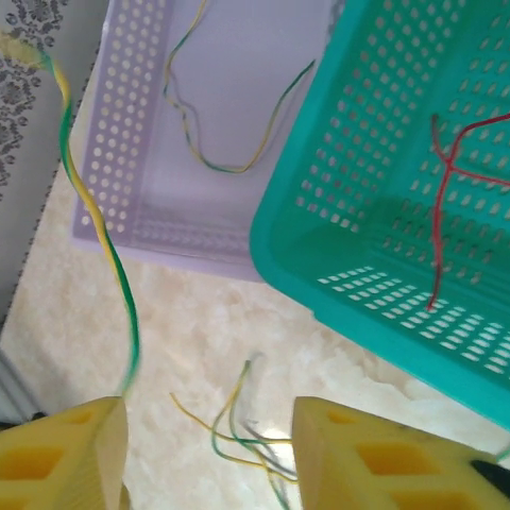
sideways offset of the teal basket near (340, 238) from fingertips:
10 cm to the right
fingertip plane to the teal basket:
21 cm
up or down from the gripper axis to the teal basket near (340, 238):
down
